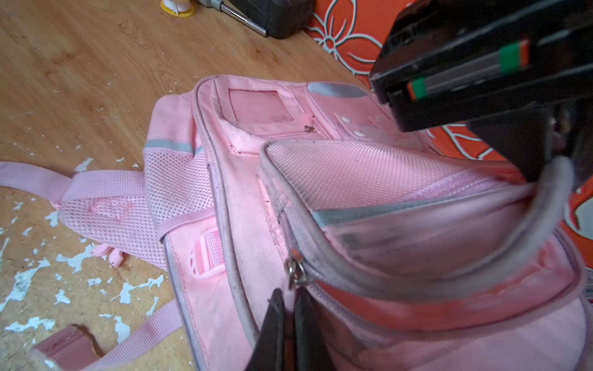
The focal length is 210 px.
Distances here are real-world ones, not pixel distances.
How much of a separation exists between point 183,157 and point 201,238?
0.254 feet

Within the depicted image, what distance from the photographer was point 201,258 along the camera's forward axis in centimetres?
14.6

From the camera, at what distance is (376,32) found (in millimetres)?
429

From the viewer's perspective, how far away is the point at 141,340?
18.2 cm

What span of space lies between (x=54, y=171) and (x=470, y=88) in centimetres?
34.5

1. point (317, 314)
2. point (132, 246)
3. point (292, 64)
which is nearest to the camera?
point (317, 314)

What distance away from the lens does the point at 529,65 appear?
0.180 feet

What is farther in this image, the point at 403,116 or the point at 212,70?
the point at 212,70

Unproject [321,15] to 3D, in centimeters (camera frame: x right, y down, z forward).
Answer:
(7.4, -35.2, 48.0)

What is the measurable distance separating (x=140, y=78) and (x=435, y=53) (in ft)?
1.215

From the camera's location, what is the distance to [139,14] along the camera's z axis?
0.364 m

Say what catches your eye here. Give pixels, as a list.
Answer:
- metal zip slider [294,270]

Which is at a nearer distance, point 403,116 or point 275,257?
point 403,116

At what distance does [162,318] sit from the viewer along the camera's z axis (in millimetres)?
191

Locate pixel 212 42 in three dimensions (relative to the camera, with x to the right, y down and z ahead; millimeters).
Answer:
(-142, -236, 384)

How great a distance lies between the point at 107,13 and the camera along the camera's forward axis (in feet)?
1.129

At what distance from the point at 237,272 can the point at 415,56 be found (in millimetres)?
122

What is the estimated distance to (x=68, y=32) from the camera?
12.05 inches
